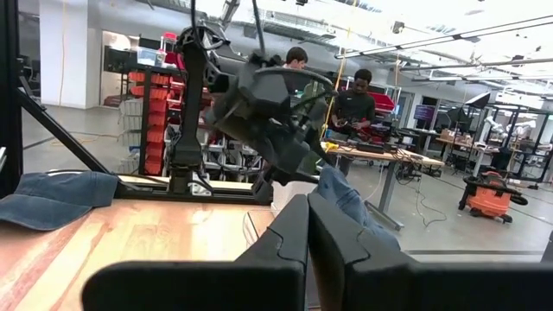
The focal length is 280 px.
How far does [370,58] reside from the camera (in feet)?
18.635

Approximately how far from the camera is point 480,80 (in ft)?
18.370

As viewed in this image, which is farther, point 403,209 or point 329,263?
point 403,209

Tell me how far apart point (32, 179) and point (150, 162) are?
6.922 feet

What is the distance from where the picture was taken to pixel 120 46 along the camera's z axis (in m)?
4.881

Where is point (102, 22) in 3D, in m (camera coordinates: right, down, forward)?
(-2.982, -2.288, 4.713)

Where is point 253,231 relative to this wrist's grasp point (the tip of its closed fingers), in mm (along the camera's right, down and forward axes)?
(-65, 153, 532)

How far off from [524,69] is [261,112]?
271.13 inches

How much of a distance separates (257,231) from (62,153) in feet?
11.896

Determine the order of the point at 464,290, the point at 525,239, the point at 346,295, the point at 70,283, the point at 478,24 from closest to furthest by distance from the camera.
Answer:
the point at 464,290 < the point at 346,295 < the point at 70,283 < the point at 525,239 < the point at 478,24

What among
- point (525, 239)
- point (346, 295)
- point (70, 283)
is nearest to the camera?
point (346, 295)

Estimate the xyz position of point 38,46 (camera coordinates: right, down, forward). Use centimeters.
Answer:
(-382.5, -177.6, 442.9)

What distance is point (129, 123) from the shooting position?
101.14 inches

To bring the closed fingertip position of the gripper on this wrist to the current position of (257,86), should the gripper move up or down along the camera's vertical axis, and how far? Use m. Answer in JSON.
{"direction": "up", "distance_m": 0.105}

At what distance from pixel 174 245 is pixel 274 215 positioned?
0.283m

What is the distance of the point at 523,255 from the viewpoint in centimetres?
284.1

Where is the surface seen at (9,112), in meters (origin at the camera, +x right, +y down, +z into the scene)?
(-0.557, -0.092, 0.575)

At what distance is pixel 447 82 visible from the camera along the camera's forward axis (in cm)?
565.8

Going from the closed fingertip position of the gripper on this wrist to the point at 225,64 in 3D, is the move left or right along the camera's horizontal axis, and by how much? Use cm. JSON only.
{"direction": "left", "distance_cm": 9.1}

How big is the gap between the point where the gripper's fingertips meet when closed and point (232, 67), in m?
0.360

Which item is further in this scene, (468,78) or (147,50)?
(468,78)

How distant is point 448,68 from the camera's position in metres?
5.596

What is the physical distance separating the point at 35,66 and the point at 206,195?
545.4cm

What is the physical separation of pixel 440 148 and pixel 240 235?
5.778 metres

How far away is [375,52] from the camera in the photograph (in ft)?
18.171

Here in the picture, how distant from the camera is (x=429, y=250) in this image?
8.664 feet
